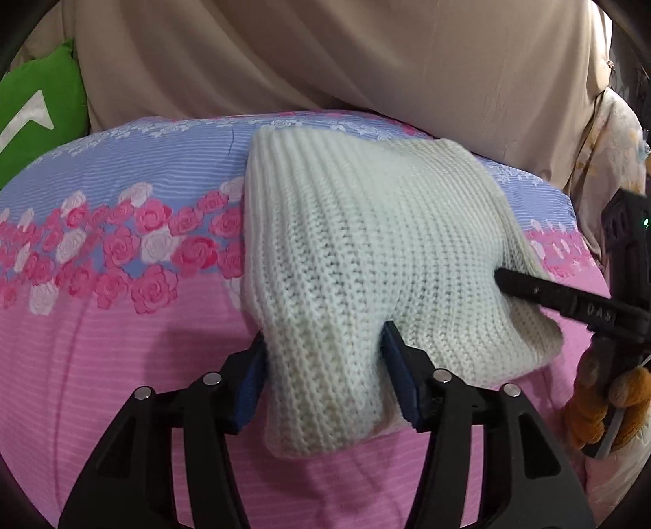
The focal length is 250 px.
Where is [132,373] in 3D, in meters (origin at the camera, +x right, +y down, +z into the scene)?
(-0.108, 0.061, 0.099)

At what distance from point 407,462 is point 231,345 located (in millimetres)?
121

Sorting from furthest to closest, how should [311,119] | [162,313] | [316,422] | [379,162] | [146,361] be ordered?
[311,119]
[379,162]
[162,313]
[146,361]
[316,422]

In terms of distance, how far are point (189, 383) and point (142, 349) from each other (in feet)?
0.12

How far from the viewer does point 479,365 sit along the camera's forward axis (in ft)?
0.35

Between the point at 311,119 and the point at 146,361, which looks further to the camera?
the point at 311,119

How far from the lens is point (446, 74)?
0.29 metres

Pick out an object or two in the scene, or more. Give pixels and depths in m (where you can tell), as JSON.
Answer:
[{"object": "folded cream knit sweater", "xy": [366, 227], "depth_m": 0.115}, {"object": "green cushion", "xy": [37, 114]}]

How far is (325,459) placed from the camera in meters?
0.10

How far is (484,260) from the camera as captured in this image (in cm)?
13.9

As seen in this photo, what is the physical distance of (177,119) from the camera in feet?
1.14

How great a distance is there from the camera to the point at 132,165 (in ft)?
0.63

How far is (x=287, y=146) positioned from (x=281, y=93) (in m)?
0.31

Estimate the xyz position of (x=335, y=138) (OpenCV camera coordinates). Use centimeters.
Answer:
(0.8, -8.8, 15.9)

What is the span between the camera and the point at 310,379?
86 millimetres

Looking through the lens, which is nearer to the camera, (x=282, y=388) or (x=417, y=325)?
(x=282, y=388)

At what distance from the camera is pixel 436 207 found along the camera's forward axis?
14.4 cm

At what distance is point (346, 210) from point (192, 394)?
9.9cm
